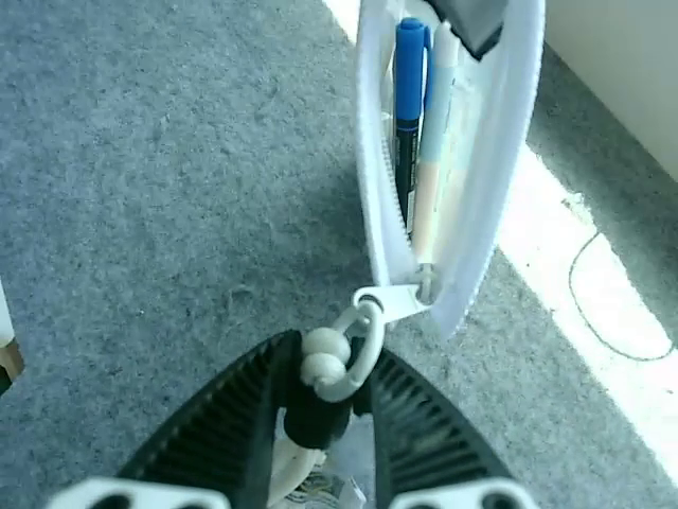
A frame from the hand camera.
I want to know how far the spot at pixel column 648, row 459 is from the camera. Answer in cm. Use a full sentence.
The range from the camera to the spot at pixel column 648, row 459 is 30.1 centimeters.
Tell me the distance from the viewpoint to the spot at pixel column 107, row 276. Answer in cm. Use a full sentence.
The spot at pixel column 107, row 276 has a depth from the camera of 26.3 centimeters.
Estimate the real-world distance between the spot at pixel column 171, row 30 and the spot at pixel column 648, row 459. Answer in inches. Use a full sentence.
The distance from the spot at pixel column 171, row 30 to the spot at pixel column 648, row 459 is 17.4 inches.
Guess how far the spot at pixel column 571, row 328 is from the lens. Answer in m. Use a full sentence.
From the viewpoint of this photo, the spot at pixel column 571, row 328 is 0.332 meters away.
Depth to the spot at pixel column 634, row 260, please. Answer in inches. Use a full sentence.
The distance between the lens and the spot at pixel column 634, row 260 is 14.9 inches.
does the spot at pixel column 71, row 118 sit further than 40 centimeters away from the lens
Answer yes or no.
No.
